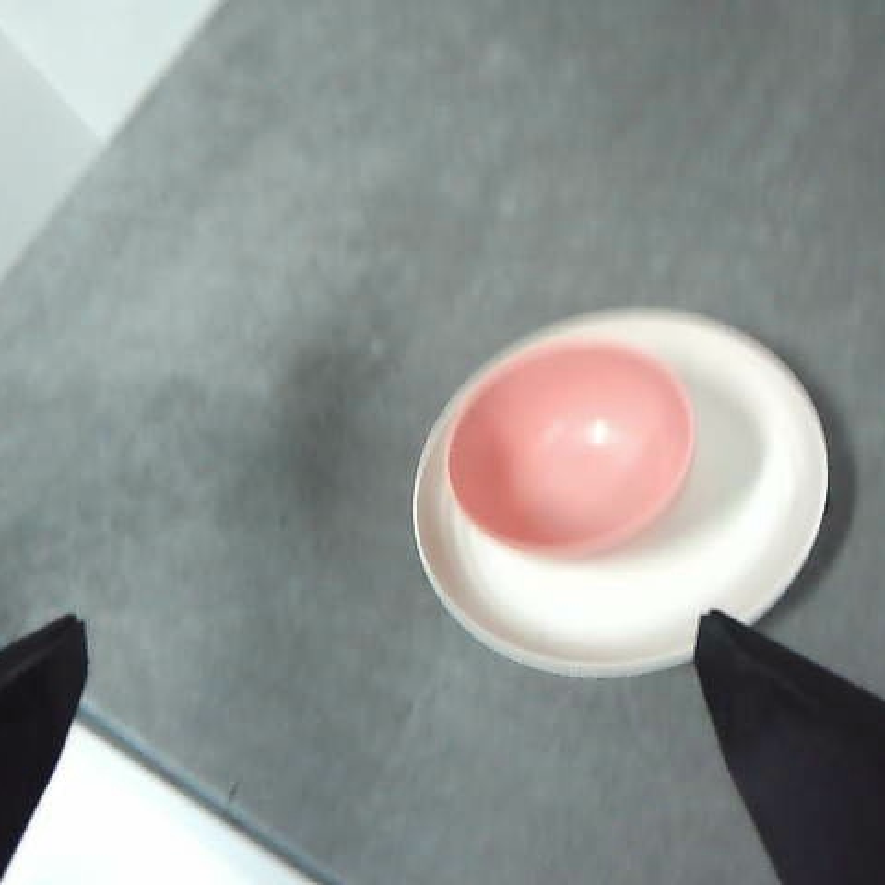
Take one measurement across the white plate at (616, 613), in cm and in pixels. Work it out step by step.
Actual span ≈ 20.3 cm
Opposite edges: (441, 597), (799, 383)
Apparent span = √((799 − 441)² + (597 − 383)²) = 417 px
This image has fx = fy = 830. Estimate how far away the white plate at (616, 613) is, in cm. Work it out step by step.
Depth = focal length × actual span / apparent span = 830 × 20.3 / 417 = 40.4 cm
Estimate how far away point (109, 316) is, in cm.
72.2
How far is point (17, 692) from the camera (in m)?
0.103
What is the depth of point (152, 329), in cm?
68.5
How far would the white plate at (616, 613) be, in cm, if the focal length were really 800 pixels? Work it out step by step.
Depth = focal length × actual span / apparent span = 800 × 20.3 / 417 = 38.9 cm
